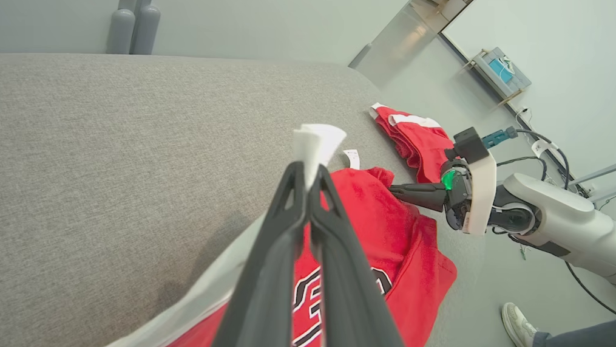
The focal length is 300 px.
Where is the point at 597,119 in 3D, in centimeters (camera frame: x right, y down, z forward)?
(254.2, -47.2, 257.3)

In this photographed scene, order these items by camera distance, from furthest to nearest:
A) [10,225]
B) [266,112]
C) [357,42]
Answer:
[357,42] > [266,112] > [10,225]

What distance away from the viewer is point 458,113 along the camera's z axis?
229.6 cm

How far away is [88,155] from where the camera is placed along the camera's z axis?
0.696ft

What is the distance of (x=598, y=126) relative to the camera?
2.58m

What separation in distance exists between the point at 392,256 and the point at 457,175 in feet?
0.42

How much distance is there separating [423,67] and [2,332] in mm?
2714

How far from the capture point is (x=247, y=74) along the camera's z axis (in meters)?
0.40

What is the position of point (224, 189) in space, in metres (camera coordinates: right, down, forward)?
(-0.076, 0.014, 0.267)

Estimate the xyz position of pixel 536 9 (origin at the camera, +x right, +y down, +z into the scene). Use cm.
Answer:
(204.5, -146.5, 256.7)

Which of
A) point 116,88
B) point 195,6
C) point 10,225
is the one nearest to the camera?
point 10,225

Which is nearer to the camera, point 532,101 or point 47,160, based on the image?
point 47,160

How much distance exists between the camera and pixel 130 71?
0.938ft

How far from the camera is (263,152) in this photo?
0.32 meters

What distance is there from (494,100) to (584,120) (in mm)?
744

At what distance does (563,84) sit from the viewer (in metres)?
2.63

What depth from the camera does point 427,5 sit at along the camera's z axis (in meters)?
3.45

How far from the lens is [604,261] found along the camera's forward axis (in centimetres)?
34.2

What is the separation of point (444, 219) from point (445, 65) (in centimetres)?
276.8

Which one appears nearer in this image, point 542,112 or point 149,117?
point 149,117

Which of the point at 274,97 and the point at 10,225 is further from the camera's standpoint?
the point at 274,97

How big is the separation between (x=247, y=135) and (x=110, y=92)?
0.14 meters

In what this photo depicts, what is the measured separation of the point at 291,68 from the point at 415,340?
1.352 ft
